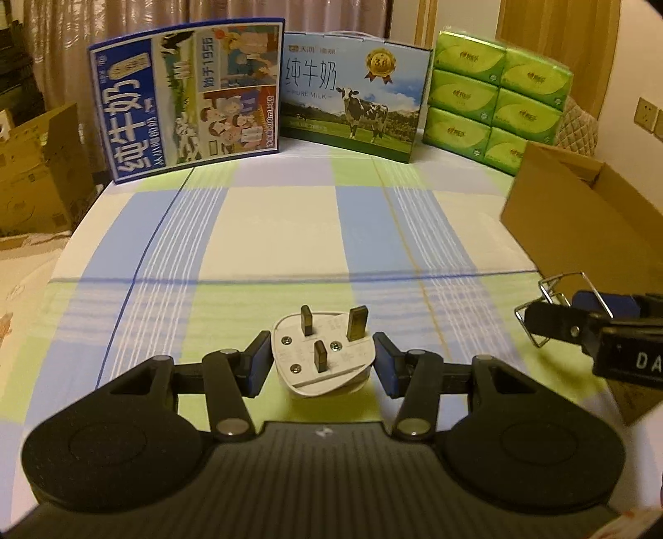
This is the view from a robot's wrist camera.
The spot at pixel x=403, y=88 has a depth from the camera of 408 millimeters.
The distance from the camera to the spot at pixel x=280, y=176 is 429 millimeters.
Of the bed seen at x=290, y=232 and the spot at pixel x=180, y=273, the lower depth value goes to the spot at pixel x=180, y=273.
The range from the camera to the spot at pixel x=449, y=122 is 521 millimeters.
